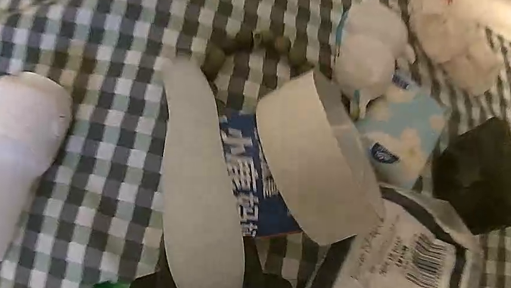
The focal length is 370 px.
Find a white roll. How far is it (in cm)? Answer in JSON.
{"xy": [312, 146], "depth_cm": 12.5}
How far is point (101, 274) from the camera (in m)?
0.160
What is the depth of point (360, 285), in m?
0.149
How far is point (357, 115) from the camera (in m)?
0.191
